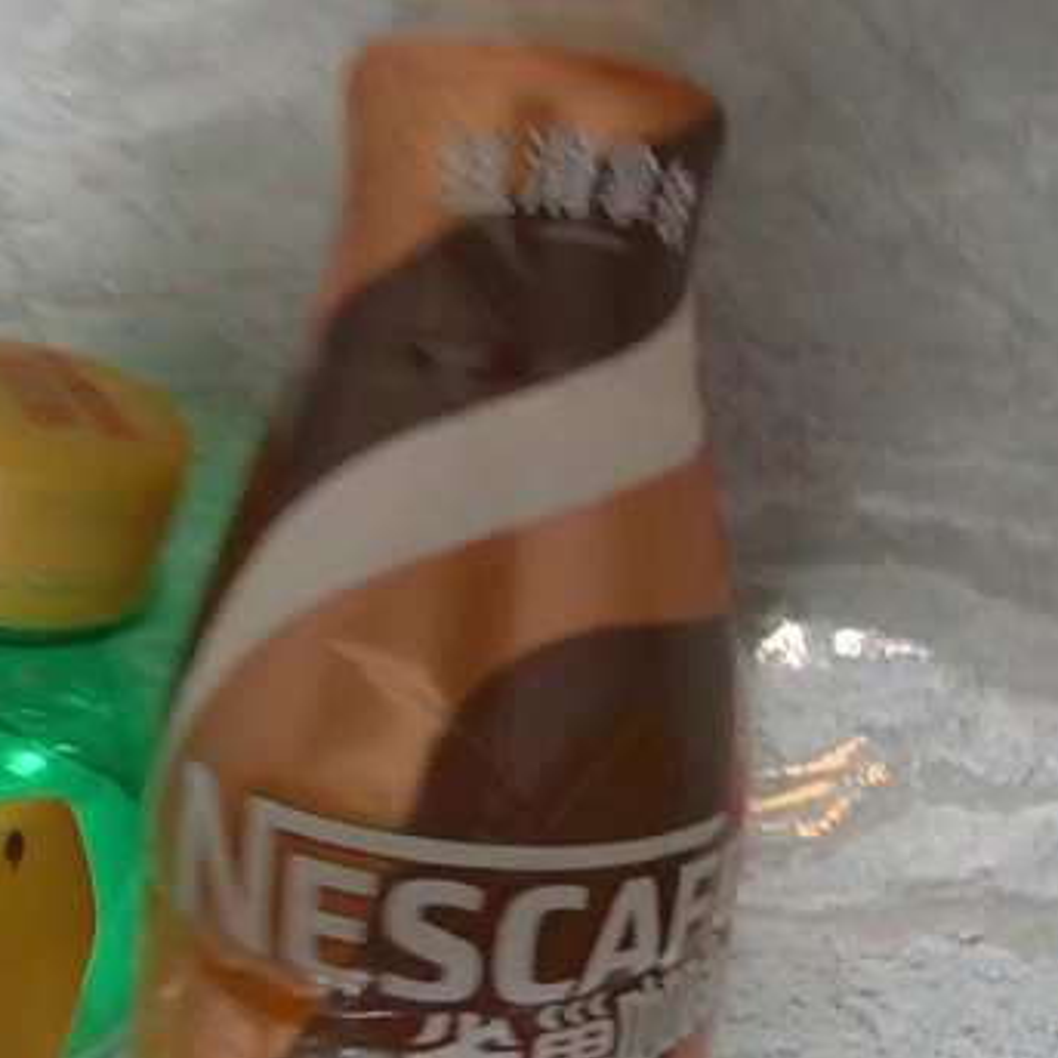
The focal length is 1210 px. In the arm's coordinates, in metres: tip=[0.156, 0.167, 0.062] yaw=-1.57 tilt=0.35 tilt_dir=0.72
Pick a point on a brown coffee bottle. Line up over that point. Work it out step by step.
Brown coffee bottle: pixel (507, 581)
Spot straight below the gripper: (582, 849)
Offset right in the image ≈ -0.006 m
Offset up in the image ≈ 0.021 m
Image right, in the arm's axes = (cos(yaw), sin(yaw)) = (cos(-1.57), sin(-1.57)) = (0.001, -1.000)
Image up, in the arm's axes = (-sin(yaw), cos(yaw)) = (1.000, 0.001)
Move = offset right * image right + offset up * image up = -0.006 * (0.001, -1.000) + 0.021 * (1.000, 0.001) = (0.021, 0.006) m
Target = tip + move = (0.156, 0.167) + (0.021, 0.006) = (0.177, 0.173) m
Length of the move = sqrt(0.021^2 + 0.006^2) = 0.022 m
Lined up before the move (within 0.02 m)? 0.022 >= 0.02, so no
